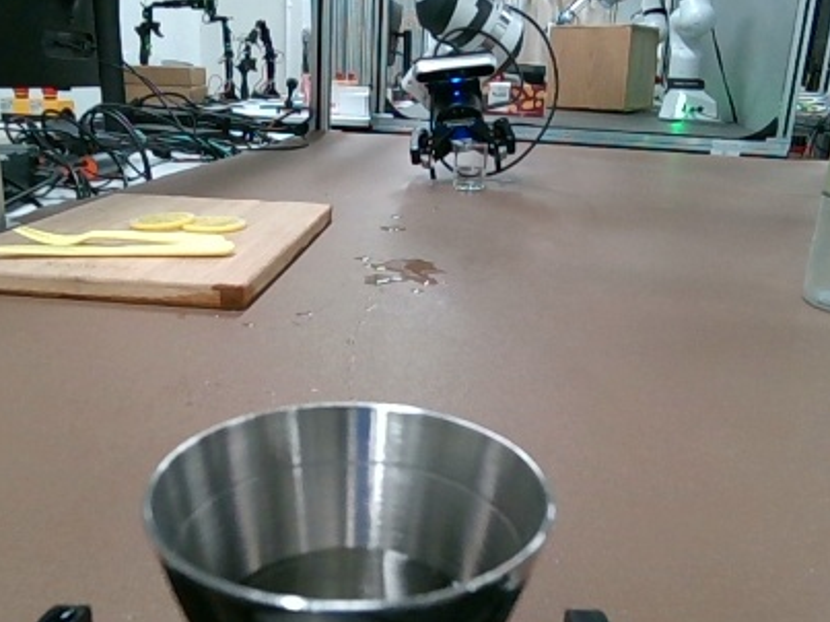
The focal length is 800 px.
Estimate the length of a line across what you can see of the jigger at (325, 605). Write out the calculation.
Real size ≈ 3.6 cm
Endpoints: (182, 605), (511, 605)
Size in pixels = 511 - 182 = 329 px
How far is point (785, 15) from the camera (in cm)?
231.8
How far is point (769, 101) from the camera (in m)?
2.451
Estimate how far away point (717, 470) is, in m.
0.343
